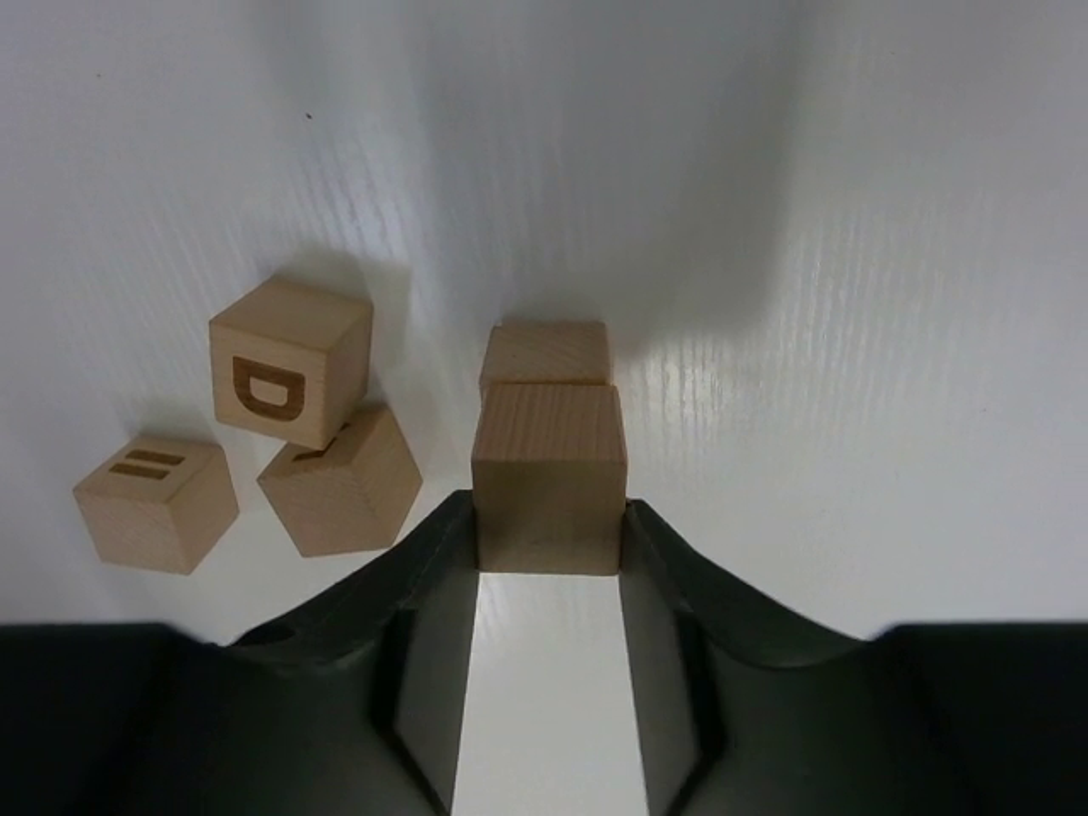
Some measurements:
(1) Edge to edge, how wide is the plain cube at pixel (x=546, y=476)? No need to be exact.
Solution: 3 cm
